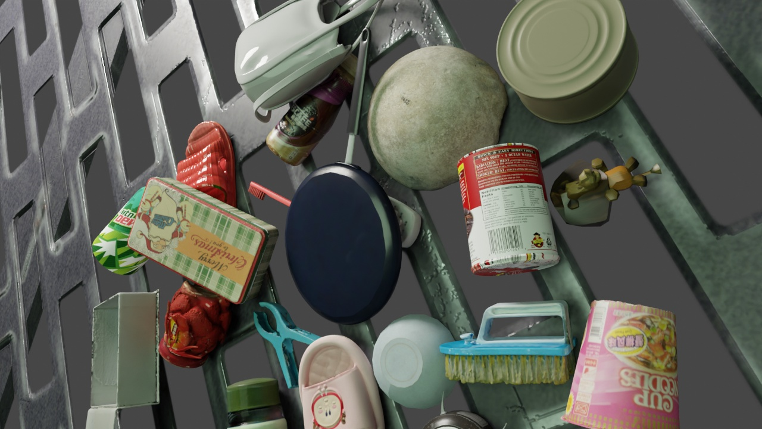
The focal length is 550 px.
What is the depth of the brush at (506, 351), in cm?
55.1
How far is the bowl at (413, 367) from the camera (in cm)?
61.3
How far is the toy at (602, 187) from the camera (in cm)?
52.7
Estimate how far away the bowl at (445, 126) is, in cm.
63.8
